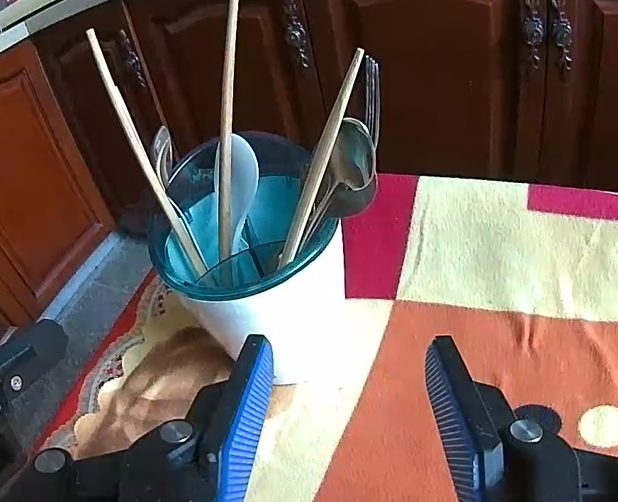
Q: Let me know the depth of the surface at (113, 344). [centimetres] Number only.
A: 38.1
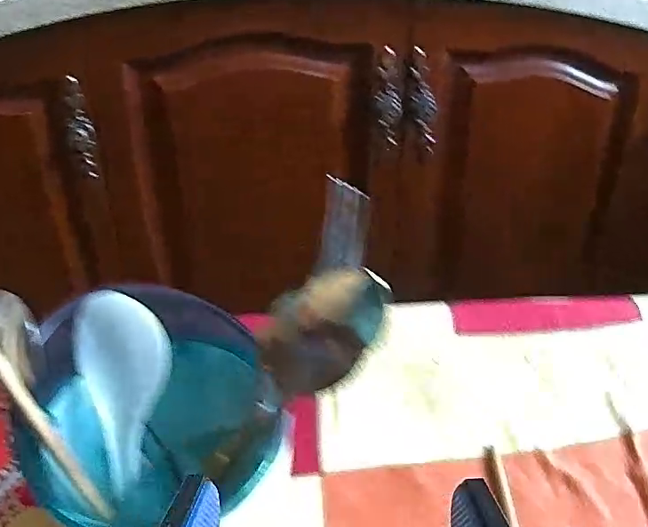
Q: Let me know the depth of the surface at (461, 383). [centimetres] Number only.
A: 35.7
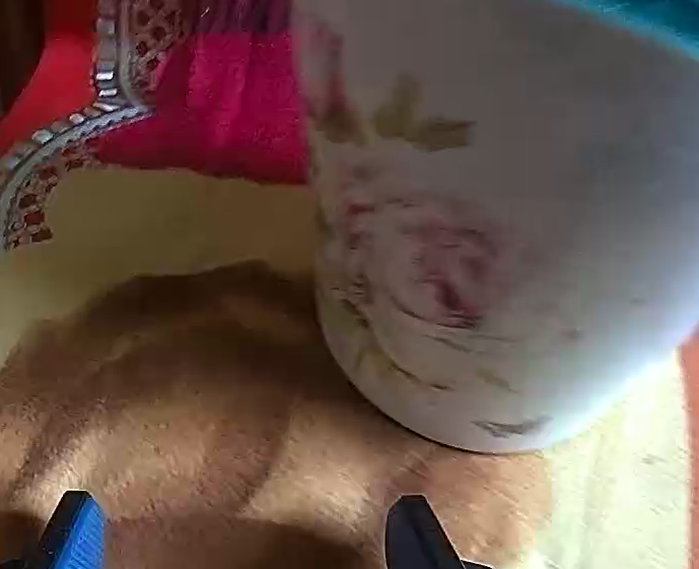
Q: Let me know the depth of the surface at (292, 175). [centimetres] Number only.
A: 21.0
